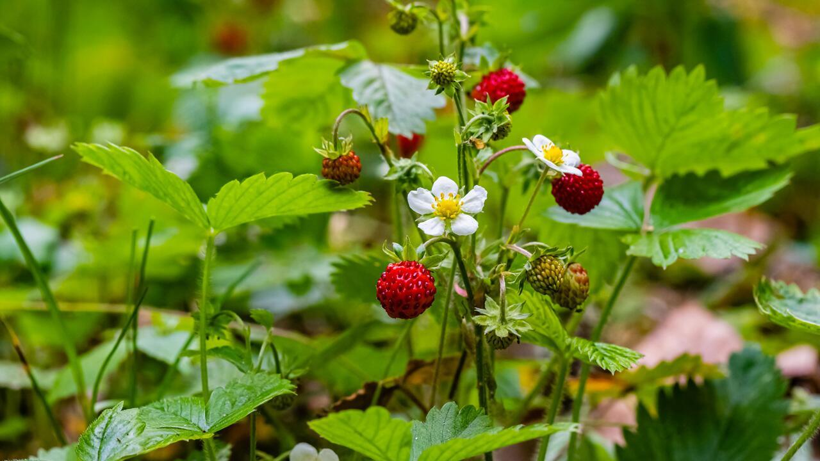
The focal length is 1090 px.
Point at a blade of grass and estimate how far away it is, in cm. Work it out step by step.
Position in the image: (116, 347)
Edges: (92, 408), (145, 288)
Size in the image = sqrt((145 - 92)^2 + (408 - 288)^2) = 131 px
Real size ≈ 3.2 cm
Depth = focal length * real size / size in the image = 1090 * 3.2 / 131 = 26.6 cm
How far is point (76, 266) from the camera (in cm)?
36.2
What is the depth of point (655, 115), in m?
0.30
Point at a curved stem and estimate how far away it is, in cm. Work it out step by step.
Position in the image: (594, 338)
Edges: (567, 458), (630, 256)
Size in the image = sqrt((630 - 567)^2 + (458 - 256)^2) = 212 px
Real size ≈ 5.3 cm
Depth = focal length * real size / size in the image = 1090 * 5.3 / 212 = 27.2 cm
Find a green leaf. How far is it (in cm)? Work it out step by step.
Position in the image: (692, 125)
Edges: (599, 104), (805, 150)
Size in the image = sqrt((805 - 599)^2 + (150 - 104)^2) = 211 px
Real size ≈ 5.8 cm
Depth = focal length * real size / size in the image = 1090 * 5.8 / 211 = 30.0 cm
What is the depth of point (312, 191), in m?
0.24
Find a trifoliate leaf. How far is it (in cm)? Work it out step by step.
Position in the image: (263, 64)
Edges: (172, 81), (363, 47)
Size in the image = sqrt((363 - 172)^2 + (81 - 47)^2) = 194 px
Real size ≈ 5.2 cm
Depth = focal length * real size / size in the image = 1090 * 5.2 / 194 = 29.2 cm
